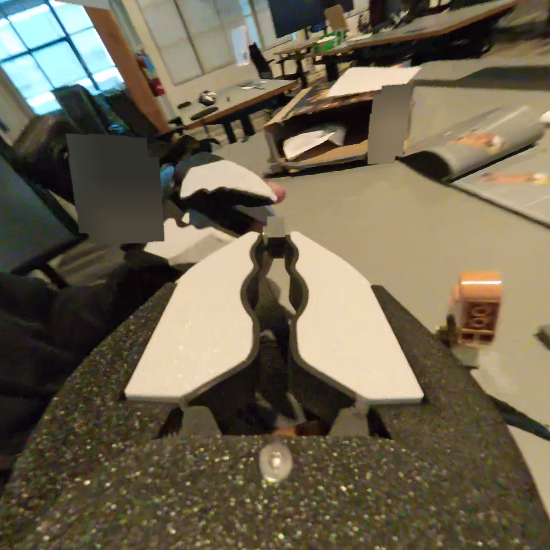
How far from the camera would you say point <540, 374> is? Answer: approx. 188 mm
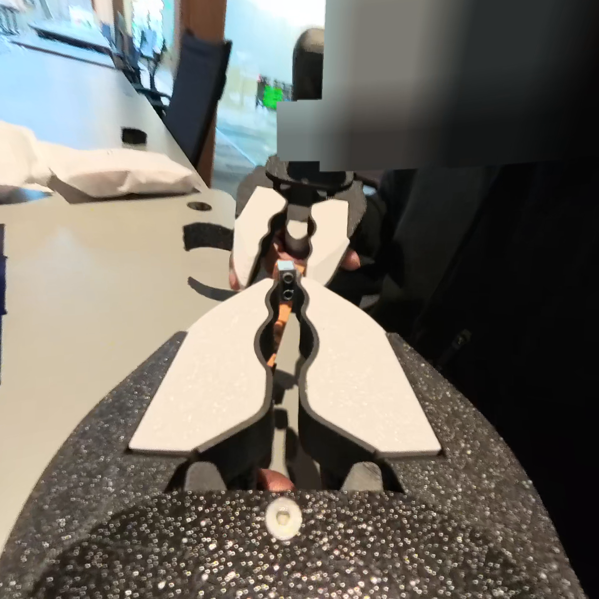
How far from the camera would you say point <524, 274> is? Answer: approx. 210 mm
